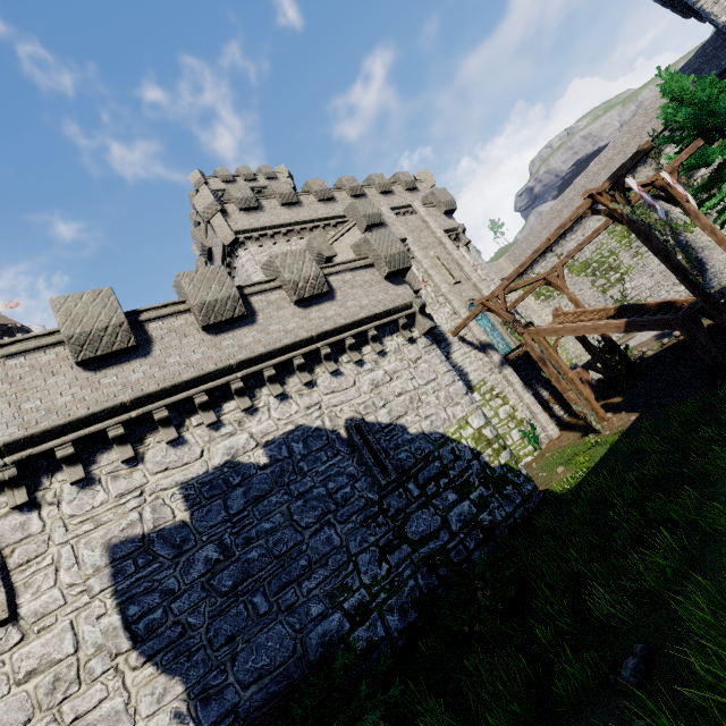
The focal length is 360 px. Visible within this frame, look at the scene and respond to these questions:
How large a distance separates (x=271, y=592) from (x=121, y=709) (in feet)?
10.3

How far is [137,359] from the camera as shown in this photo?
9.46 metres

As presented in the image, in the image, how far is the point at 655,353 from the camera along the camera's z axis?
61.6 ft

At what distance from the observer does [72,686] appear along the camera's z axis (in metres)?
6.72

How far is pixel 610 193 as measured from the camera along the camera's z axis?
12.4 metres

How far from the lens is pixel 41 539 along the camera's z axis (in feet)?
24.7

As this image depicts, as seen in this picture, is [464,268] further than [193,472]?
Yes

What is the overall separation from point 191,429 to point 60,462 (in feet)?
8.86

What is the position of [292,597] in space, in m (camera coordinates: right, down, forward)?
(-1.68, 5.56, 8.62)

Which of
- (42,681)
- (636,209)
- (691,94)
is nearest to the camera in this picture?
(42,681)

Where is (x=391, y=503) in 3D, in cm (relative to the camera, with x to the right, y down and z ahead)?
(84, 408, 1056)

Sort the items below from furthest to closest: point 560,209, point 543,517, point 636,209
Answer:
point 560,209 > point 636,209 > point 543,517

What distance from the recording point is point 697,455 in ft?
29.1

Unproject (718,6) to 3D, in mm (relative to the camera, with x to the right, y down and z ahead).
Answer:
(24431, -24509, 24938)

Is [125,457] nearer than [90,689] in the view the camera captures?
No

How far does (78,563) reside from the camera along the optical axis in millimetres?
7578

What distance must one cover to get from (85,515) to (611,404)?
20.9 meters

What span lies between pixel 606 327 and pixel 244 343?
14689 mm

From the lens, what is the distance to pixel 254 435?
33.1 feet

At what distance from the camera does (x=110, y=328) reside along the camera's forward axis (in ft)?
29.9

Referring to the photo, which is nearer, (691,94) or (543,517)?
(543,517)

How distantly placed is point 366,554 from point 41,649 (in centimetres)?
678

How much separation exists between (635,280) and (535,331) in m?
27.2
